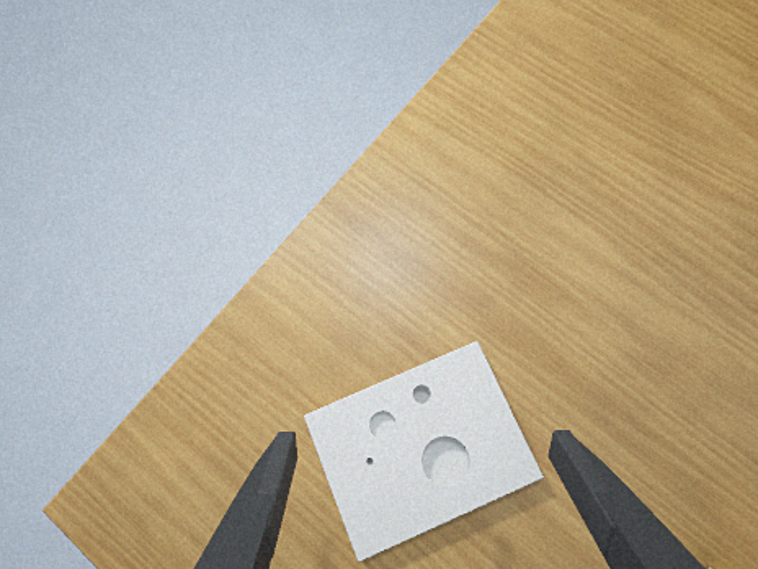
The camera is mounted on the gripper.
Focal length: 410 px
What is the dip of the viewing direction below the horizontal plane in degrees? 73
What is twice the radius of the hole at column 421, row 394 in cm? 1.0
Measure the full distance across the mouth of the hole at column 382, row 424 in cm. 1.5
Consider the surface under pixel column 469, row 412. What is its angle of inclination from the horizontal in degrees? 0
